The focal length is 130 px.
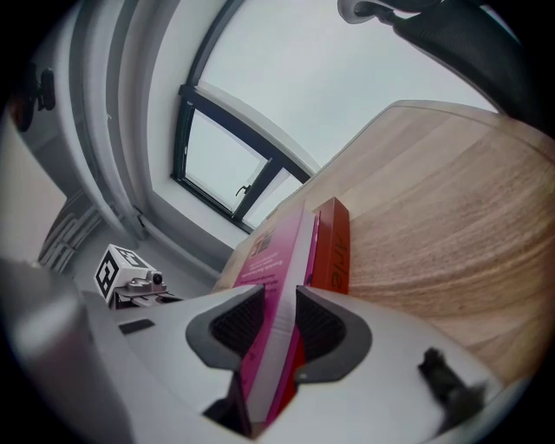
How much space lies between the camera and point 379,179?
0.167 meters

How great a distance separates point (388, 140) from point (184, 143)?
137.2 cm

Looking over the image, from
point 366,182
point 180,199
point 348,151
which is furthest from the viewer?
point 180,199

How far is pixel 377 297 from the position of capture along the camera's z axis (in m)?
0.086

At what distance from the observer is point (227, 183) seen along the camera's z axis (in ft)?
3.848

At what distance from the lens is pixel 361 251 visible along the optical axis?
0.429 ft

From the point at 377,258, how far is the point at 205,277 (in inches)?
78.06

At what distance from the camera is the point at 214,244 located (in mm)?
1318

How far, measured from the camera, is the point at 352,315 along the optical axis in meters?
0.055

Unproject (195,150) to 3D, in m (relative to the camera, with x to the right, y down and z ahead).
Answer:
(-0.753, -0.630, 0.982)

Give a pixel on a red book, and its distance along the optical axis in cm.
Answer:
(335, 247), 13.2 cm

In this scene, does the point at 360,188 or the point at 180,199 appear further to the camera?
the point at 180,199

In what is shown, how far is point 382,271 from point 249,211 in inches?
51.41

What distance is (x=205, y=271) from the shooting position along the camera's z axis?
1587mm

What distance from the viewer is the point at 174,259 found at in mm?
1447

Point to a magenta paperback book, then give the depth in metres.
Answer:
[277, 251], 0.158 metres

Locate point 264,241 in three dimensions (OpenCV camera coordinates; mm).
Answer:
(-26, 37, 227)

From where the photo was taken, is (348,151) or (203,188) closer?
(348,151)

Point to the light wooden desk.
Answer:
(451, 207)

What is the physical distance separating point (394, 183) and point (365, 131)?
0.297 meters
